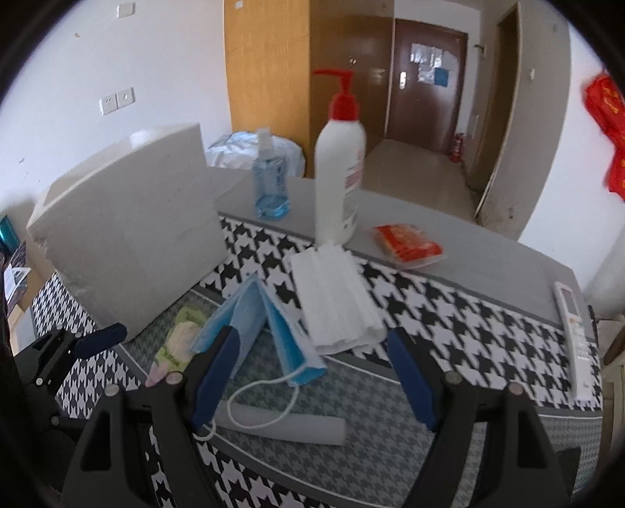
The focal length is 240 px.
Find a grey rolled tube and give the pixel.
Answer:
(288, 426)

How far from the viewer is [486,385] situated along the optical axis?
0.518 feet

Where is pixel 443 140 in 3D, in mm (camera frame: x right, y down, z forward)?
(1887, -1817, 2744)

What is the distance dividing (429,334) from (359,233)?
0.158 meters

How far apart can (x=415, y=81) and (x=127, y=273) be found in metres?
3.701

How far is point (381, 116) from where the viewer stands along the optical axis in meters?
2.668

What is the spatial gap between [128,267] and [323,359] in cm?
18.7

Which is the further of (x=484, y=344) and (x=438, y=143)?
(x=438, y=143)

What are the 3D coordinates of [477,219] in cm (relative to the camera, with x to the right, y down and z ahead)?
(139.0, -39.2, 165.9)

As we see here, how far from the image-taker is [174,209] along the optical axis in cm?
18.4

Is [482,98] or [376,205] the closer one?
[376,205]

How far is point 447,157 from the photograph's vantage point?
2.839 m

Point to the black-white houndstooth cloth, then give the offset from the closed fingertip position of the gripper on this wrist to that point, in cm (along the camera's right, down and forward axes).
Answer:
[449, 312], offset (14.1, 1.2, 8.8)

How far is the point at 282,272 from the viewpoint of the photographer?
259 mm

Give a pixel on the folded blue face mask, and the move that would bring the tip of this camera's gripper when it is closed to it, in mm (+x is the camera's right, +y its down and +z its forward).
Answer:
(284,337), offset (-22, 15, 38)

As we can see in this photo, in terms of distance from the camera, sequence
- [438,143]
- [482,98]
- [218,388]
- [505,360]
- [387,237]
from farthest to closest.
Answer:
[438,143]
[482,98]
[387,237]
[505,360]
[218,388]

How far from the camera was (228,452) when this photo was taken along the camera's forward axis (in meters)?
0.130

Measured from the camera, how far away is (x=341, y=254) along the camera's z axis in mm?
250

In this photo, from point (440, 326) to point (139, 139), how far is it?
0.423 metres

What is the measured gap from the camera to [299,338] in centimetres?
16.3
